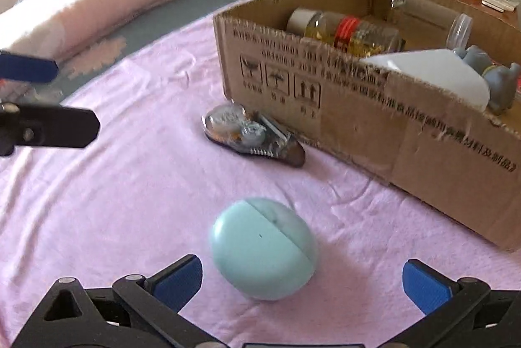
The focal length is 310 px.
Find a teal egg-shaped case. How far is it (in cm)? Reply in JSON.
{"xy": [264, 250], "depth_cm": 14.9}
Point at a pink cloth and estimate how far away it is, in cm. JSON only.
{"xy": [104, 214], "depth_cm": 18.1}
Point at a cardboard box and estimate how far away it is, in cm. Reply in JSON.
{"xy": [440, 147], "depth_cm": 15.4}
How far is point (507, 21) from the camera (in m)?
0.667
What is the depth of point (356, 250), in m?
0.174
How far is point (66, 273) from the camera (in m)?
0.151
